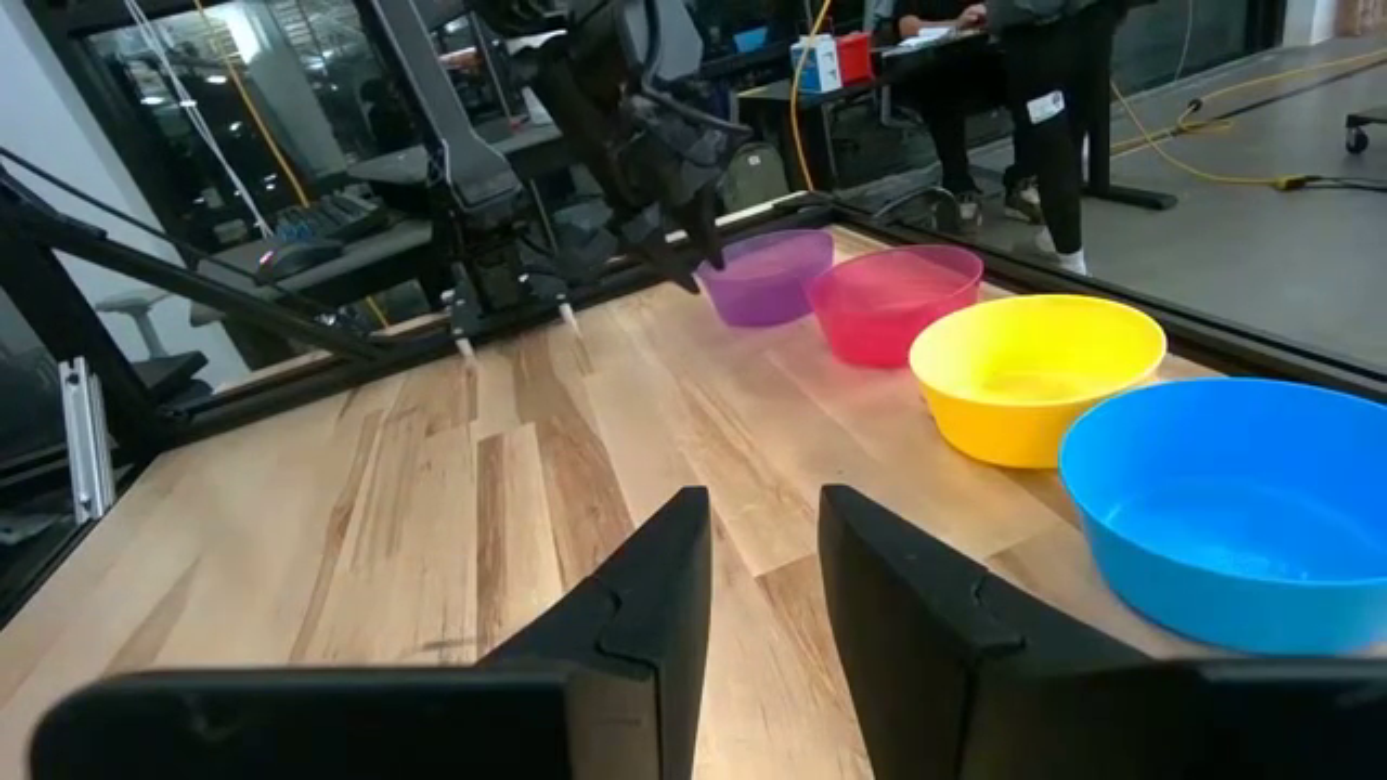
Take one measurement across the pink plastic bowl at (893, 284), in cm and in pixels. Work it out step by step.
Actual size: about 11.5 cm
Edges: (825, 332), (981, 274)
Size in pixels = sqrt((981 - 825)^2 + (332 - 274)^2) = 166 px
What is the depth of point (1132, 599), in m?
0.259
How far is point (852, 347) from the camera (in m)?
0.481
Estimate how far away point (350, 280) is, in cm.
101.0
